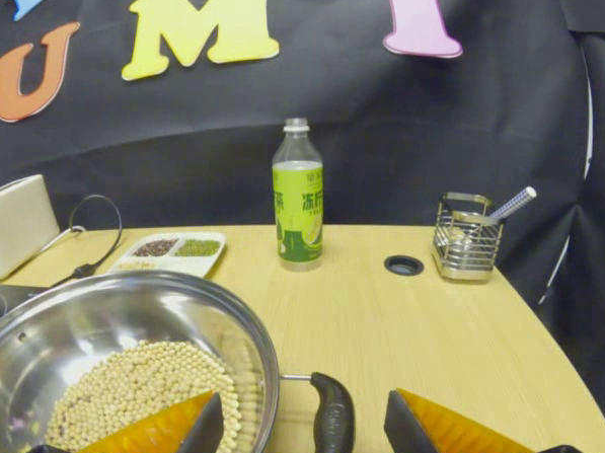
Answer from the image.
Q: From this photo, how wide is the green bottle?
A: Roughly 6.2 cm
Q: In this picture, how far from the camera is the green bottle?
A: Roughly 38.2 cm
